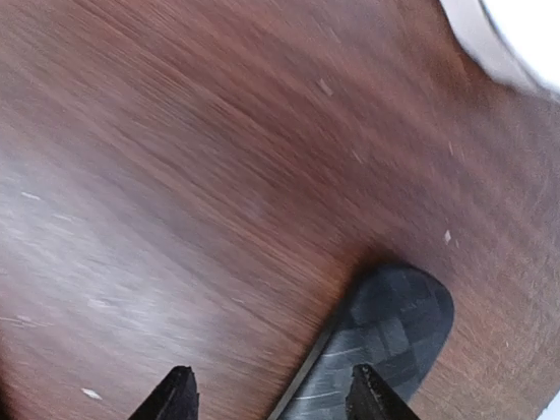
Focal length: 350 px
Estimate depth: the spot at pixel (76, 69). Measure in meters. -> Approx. 0.143 m.
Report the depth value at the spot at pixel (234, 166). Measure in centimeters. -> Approx. 16.2 cm.
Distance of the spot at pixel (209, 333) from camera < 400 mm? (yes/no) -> Yes.
